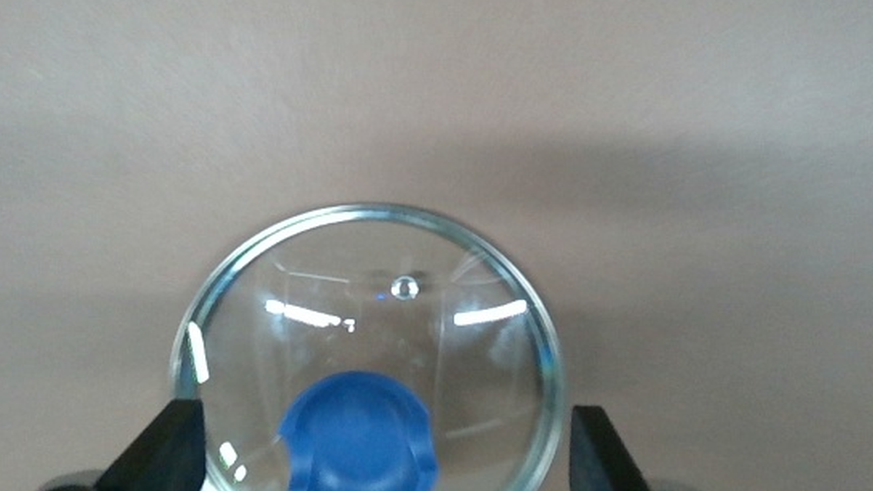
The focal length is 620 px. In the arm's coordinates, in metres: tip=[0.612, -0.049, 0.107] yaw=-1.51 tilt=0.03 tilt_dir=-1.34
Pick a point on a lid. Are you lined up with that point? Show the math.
Lid: at (366, 350)
Going straight down, the gripper lands at: (397, 325)
Gap right in the picture ≈ -0.014 m
Gap up in the picture ≈ -0.011 m
Picture right, in the arm's axes = (cos(yaw), sin(yaw)) = (cos(-1.51), sin(-1.51)) = (0.061, -0.998)
Picture up, in the arm's axes = (-sin(yaw), cos(yaw)) = (0.998, 0.061)
Move = gap right × picture right + gap up × picture up = -0.014 × (0.061, -0.998) + (-0.011) × (0.998, 0.061) = (-0.012, 0.013) m
Goal = tip + move = (0.612, -0.049) + (-0.012, 0.013) = (0.600, -0.036) m
Distance to move = √((-0.012)² + 0.013²) = 0.018 m
Lined up (within 0.02 m)? 0.018 < 0.02, so yes
